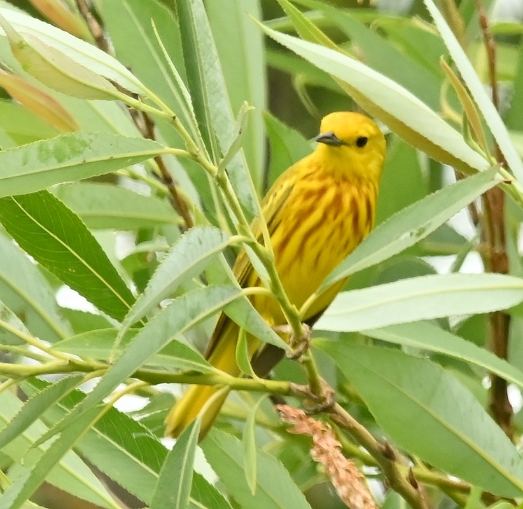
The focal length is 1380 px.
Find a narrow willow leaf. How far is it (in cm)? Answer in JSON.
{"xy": [390, 104], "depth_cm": 43.3}
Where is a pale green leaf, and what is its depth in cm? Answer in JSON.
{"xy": [413, 224], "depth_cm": 40.5}
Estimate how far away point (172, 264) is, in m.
0.375
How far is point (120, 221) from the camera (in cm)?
56.7
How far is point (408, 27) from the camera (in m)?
0.586
